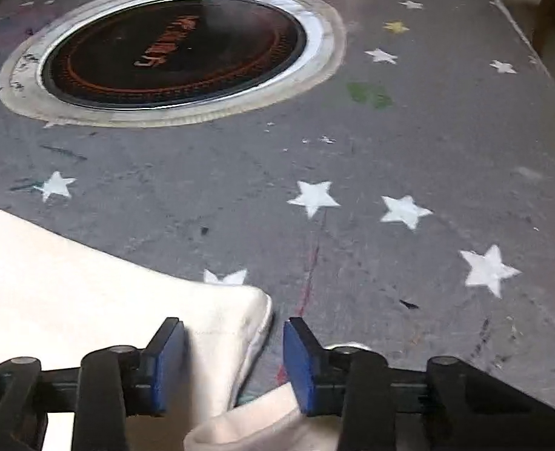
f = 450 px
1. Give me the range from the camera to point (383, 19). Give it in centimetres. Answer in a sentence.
The z-distance from the camera to point (383, 19) is 39.6 centimetres.
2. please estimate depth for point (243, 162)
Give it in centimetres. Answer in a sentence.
Point (243, 162) has a depth from the camera of 24.4 centimetres.
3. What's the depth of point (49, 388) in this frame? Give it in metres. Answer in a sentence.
The z-distance from the camera to point (49, 388) is 0.080 metres.
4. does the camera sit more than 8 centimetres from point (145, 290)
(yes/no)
Yes.
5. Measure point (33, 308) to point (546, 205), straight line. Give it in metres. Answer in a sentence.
Point (33, 308) and point (546, 205) sit about 0.264 metres from each other.
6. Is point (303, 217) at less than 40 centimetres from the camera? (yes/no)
Yes.
